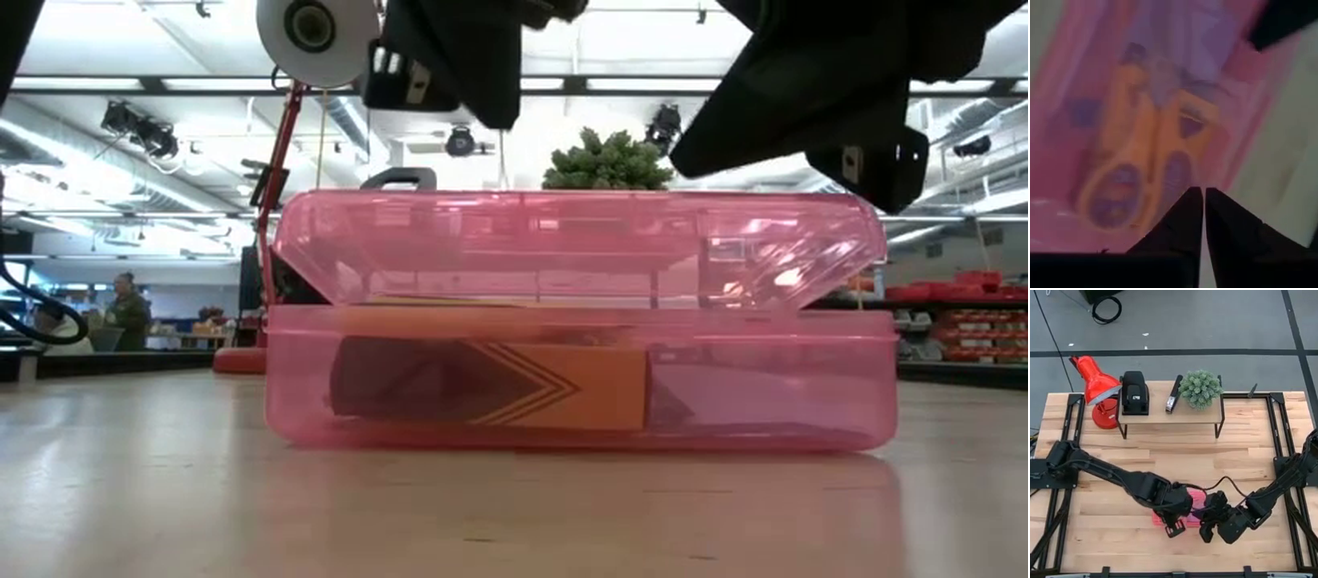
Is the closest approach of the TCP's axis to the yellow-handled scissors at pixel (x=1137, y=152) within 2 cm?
No.
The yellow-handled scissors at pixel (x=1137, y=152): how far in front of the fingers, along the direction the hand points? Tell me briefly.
10.4 cm from the fingertips.
